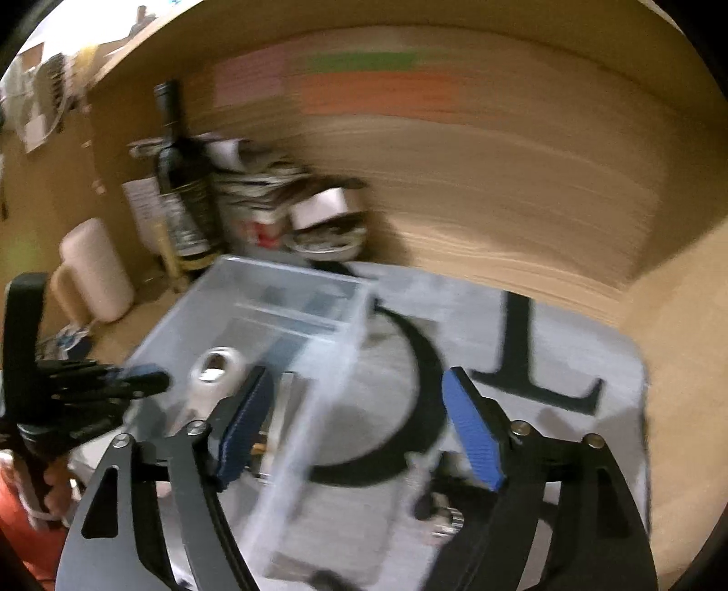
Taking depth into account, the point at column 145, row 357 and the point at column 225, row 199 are 22.8 cm apart.
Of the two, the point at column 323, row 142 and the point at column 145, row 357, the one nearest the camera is the point at column 145, row 357.
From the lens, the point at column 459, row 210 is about 34.6 cm away.
